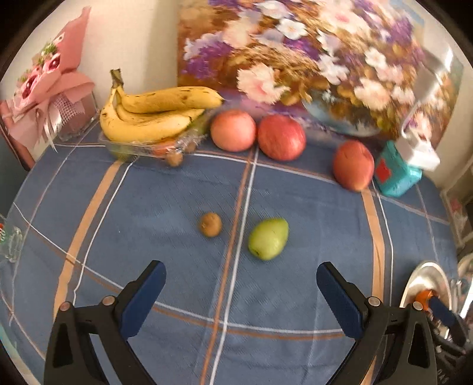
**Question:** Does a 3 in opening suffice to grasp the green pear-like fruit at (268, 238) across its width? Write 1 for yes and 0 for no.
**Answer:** 1

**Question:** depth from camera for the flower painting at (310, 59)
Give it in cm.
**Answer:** 19.8 cm

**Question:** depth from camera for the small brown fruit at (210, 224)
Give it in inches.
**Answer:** 7.8 in

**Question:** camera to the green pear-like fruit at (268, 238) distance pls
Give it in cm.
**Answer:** 18.2 cm

